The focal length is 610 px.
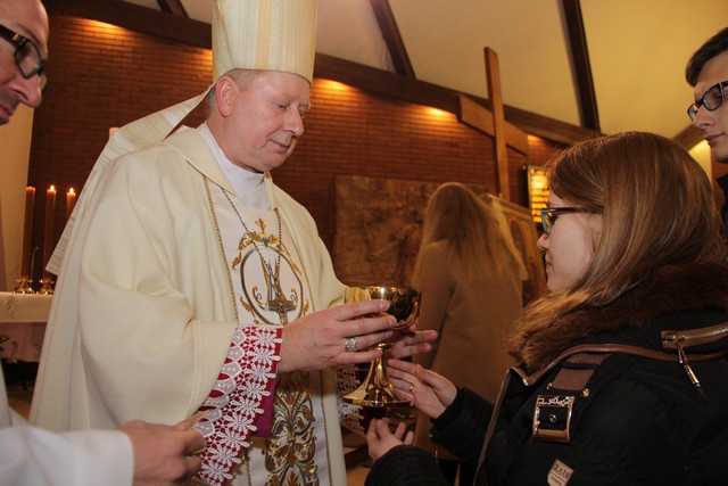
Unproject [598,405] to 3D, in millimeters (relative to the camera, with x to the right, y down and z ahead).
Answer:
(432, 299, 1115)

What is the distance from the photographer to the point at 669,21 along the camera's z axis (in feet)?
29.1

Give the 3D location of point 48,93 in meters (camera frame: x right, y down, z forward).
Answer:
(-4.34, -2.05, 8.34)

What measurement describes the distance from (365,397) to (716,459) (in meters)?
1.07

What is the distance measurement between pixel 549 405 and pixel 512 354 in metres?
2.09

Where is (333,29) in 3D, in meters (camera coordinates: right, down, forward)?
(-0.46, -3.27, 9.27)

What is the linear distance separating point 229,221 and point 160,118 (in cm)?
44

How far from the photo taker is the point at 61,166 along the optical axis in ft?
27.7

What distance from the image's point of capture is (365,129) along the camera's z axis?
10094 millimetres

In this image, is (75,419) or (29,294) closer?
(75,419)

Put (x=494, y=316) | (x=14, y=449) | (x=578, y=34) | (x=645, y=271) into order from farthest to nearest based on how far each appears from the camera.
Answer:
(x=578, y=34) → (x=494, y=316) → (x=645, y=271) → (x=14, y=449)

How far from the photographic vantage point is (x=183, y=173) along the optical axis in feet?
6.38

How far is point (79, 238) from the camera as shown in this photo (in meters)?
1.68

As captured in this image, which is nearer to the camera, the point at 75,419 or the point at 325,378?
the point at 75,419

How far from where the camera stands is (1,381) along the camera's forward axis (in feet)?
3.85

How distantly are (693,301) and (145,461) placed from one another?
3.58 feet

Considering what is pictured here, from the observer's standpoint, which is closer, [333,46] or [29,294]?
[29,294]

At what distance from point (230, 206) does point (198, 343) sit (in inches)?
26.6

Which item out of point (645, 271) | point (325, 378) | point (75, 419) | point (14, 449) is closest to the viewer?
point (14, 449)

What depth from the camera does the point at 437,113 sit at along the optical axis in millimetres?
10609

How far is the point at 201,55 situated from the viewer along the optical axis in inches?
365

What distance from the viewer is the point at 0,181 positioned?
6.28 meters

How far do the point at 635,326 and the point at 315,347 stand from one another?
29.1 inches
